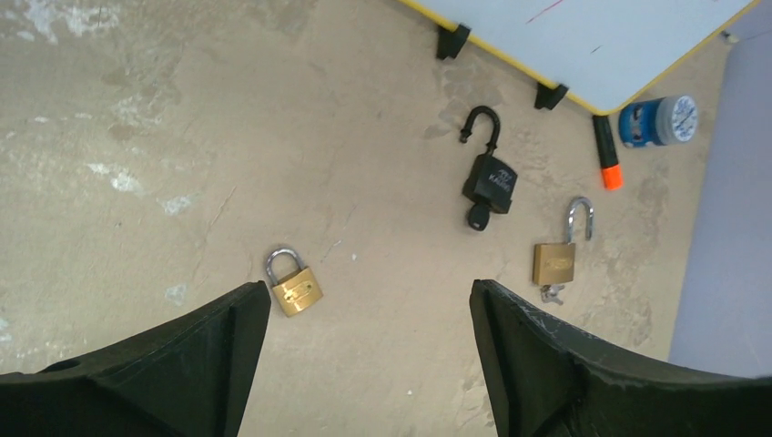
Answer false or true: the brass padlock at column 299, row 291 is to the left of the black padlock at column 489, row 186.
=> True.
Project the centers of the black padlock at column 489, row 186 and the brass padlock at column 299, row 291 onto the image's horizontal axis. Which end of the resulting interval, left or right, comes from the black padlock at column 489, row 186?
=> Right.
If you swept your eyes down from the top edge of the picture, which of the black padlock at column 489, row 186 or the brass padlock at column 299, row 291 would you come to first?
=> The black padlock.
